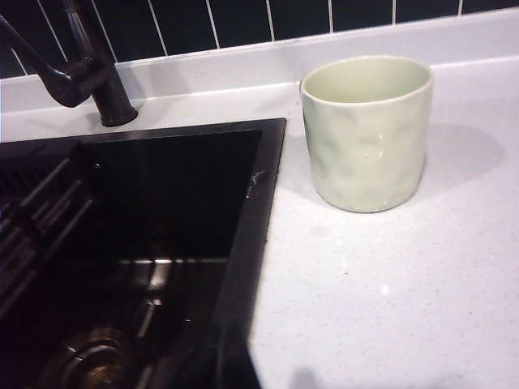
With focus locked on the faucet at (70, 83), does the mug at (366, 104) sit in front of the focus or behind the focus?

in front of the focus

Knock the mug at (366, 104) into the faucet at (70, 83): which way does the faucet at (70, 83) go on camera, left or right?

left

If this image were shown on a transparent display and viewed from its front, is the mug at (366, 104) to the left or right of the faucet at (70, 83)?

right

